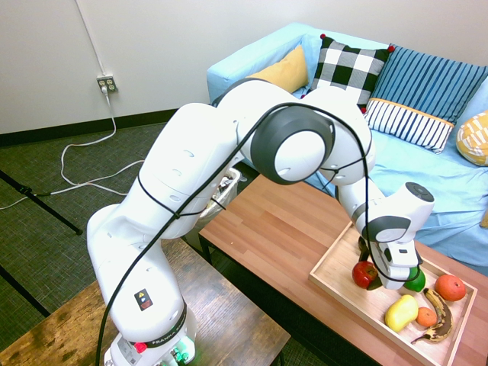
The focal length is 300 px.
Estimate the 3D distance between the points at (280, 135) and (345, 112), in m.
0.140
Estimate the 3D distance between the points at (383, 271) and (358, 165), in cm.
40.8
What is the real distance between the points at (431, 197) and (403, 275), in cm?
20.2
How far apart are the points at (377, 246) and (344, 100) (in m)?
0.516
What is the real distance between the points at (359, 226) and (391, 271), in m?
0.149
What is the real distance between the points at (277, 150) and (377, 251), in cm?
59.0
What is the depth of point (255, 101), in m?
0.409
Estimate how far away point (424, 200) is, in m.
0.642
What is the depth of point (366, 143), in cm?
47.8
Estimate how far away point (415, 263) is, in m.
0.701
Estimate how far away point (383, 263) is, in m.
0.771
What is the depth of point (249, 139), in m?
0.392
